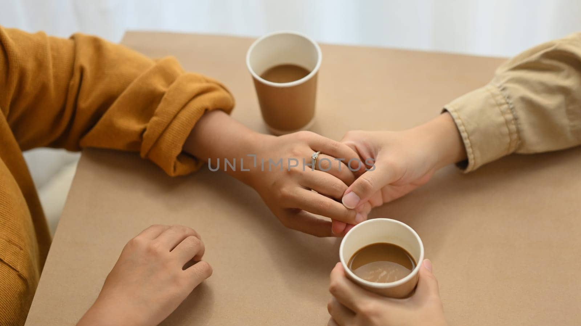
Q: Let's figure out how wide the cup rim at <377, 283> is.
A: 73 mm
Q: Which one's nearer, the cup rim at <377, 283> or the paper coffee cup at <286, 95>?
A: The cup rim
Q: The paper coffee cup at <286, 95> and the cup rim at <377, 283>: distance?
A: 254 mm
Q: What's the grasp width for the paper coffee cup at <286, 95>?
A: 70 mm
